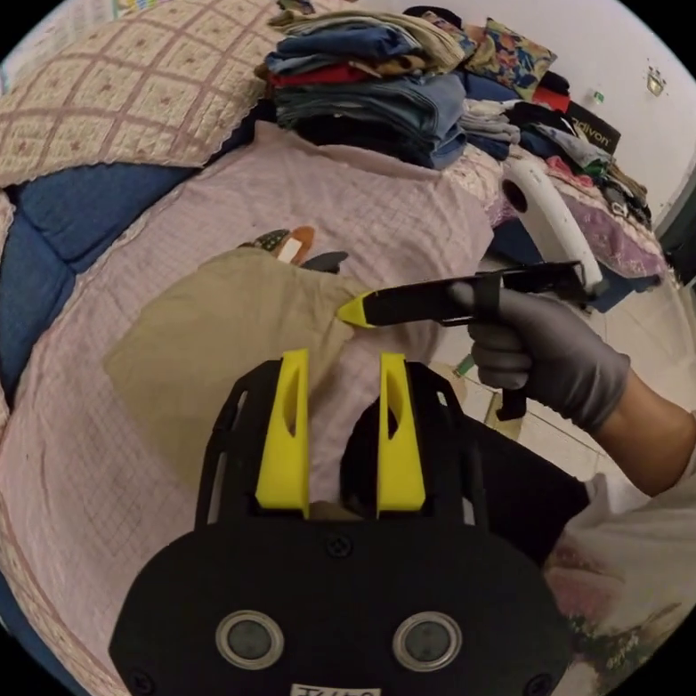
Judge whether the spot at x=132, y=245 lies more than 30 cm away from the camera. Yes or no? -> yes
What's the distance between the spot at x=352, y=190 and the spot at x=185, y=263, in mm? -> 474 mm
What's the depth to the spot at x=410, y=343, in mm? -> 443 mm
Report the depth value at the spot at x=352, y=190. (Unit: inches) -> 23.8 in
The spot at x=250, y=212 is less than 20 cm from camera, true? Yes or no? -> no
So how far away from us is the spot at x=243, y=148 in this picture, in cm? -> 76.0 cm
